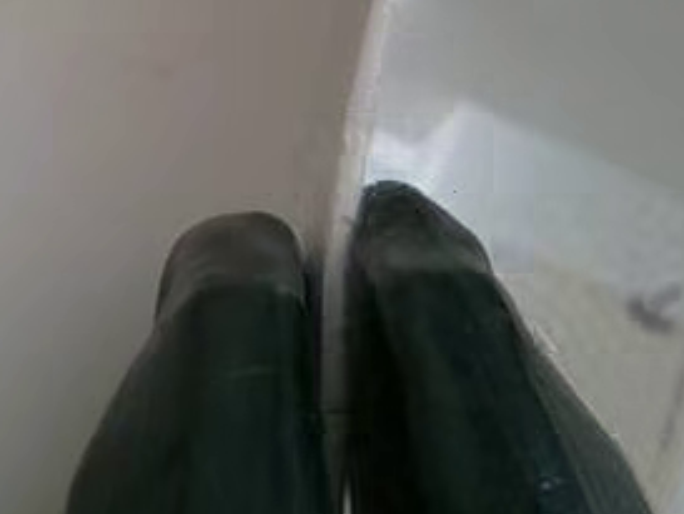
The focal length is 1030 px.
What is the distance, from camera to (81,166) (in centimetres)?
14.1

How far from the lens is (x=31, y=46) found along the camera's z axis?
0.15m

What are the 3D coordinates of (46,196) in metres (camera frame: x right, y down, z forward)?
(-0.041, -0.008, 0.138)

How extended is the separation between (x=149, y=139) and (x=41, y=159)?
1.5cm

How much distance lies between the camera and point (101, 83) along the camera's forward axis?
0.15m

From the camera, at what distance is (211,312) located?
7.0cm

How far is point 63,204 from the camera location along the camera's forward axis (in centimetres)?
13.8

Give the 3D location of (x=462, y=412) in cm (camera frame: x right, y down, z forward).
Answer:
(0.7, 0.9, 6.5)

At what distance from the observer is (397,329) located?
0.07 m

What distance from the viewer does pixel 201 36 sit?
15.1 cm

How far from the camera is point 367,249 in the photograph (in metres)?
0.08

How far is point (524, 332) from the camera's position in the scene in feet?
0.24

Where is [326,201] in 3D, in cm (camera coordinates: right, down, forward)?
(-0.1, -0.5, 9.1)
